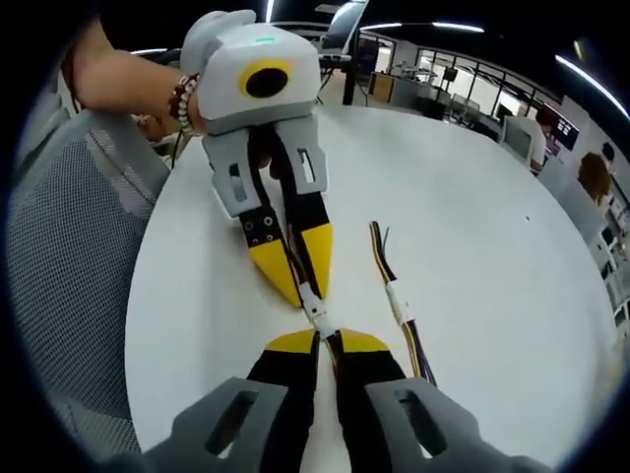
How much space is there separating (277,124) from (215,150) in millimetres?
47

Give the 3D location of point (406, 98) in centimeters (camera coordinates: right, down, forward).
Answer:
(182.3, -308.7, 349.8)

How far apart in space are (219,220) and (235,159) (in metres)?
0.083

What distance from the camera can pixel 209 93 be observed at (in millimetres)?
82

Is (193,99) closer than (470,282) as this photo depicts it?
Yes

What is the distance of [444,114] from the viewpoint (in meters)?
3.296

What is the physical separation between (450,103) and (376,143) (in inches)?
191.79

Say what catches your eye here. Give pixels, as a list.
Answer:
- beaded bracelet (180, 100)

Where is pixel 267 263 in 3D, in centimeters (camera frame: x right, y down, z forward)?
(-3.3, 1.4, 12.4)

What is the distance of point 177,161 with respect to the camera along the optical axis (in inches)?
10.36

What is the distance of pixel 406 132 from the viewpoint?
40.8cm

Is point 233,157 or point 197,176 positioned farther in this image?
point 197,176

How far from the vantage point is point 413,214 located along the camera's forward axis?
21.3 centimetres

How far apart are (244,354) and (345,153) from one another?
283 mm

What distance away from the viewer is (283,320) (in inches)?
5.13

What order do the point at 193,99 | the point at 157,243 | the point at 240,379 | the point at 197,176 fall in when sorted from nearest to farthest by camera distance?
the point at 240,379, the point at 193,99, the point at 157,243, the point at 197,176

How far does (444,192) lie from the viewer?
25.3 centimetres

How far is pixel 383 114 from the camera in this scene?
0.494 m
